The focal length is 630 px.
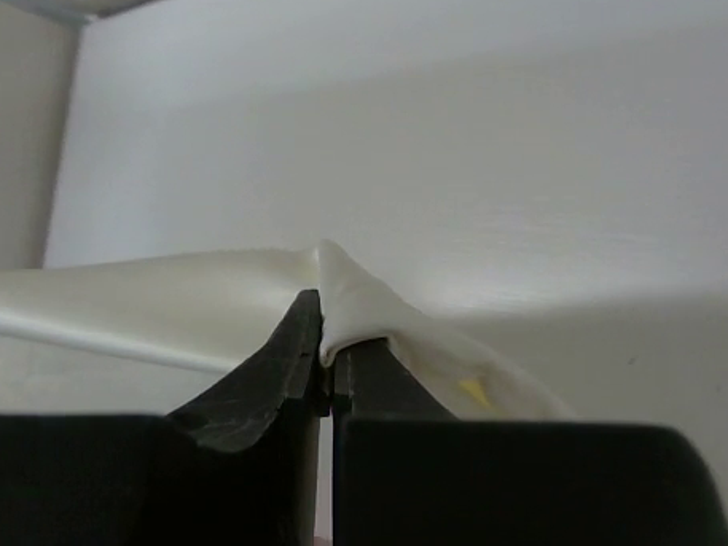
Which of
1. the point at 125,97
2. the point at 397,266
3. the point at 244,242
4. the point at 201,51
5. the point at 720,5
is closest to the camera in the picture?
the point at 720,5

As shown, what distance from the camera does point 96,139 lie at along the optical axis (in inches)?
29.55

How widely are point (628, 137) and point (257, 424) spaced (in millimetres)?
363

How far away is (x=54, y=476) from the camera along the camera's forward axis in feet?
0.11

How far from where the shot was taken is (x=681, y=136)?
1.181 ft

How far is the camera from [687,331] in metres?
0.35

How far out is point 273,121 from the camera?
562 millimetres

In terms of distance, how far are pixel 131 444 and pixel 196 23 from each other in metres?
0.69

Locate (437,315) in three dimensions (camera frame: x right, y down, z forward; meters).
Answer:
(0.052, 0.030, 0.447)

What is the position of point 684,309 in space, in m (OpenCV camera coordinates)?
(0.181, 0.020, 0.355)

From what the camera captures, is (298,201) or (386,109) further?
(298,201)

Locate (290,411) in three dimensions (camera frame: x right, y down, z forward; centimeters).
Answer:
(-0.9, 1.7, 8.1)

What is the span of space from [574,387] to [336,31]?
346 mm

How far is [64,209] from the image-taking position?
78.4 cm

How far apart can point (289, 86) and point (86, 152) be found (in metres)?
0.35

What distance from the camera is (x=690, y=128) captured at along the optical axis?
357 mm

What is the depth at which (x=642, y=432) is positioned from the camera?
0.04m

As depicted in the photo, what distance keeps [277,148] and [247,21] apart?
0.15m

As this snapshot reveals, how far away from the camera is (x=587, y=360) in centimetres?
38.5

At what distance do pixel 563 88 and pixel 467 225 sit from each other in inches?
4.37

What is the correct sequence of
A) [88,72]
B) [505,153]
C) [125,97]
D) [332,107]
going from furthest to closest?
[88,72] > [125,97] > [332,107] > [505,153]

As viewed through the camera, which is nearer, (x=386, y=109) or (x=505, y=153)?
(x=505, y=153)

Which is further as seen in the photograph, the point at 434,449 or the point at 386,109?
the point at 386,109
